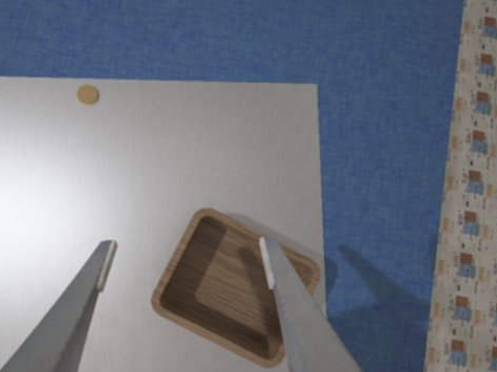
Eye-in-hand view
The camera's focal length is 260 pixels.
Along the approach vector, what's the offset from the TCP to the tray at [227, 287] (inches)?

1.7 in

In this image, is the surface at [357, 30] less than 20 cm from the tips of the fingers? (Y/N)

N

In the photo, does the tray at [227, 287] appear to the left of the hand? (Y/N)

N

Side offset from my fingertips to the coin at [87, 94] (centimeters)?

10.4 cm left

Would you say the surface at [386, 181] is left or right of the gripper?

Right

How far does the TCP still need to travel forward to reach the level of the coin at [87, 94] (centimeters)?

17.5 cm

